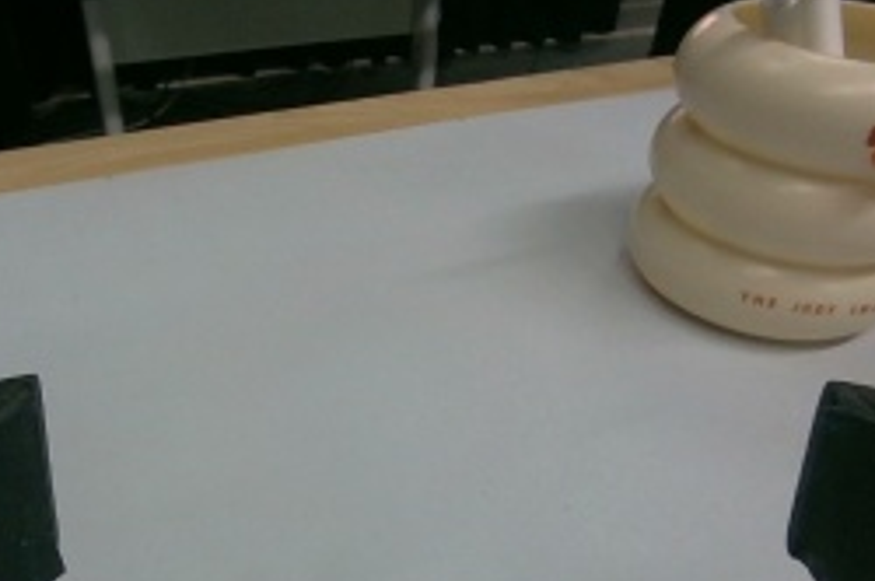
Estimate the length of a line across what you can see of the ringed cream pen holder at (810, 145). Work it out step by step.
Real size ≈ 13.0 cm
Opposite edges: (773, 338), (867, 4)
Apparent size = √((867 - 773)² + (338 - 4)²) = 347 px
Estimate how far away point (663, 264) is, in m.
0.287
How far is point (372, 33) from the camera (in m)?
1.818
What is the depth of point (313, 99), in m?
2.074
